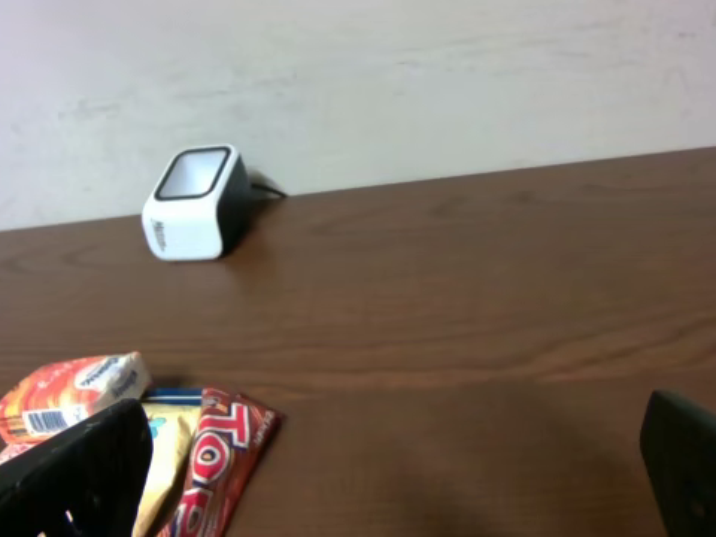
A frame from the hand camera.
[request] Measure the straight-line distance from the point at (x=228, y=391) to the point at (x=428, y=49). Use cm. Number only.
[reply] 39.9
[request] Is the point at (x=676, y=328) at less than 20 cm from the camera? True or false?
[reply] false
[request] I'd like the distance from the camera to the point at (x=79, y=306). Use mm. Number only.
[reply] 486
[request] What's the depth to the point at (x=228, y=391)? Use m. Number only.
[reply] 0.347
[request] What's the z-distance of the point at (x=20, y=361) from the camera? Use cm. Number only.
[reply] 42.6
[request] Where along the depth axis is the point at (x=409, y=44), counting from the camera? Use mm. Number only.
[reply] 513
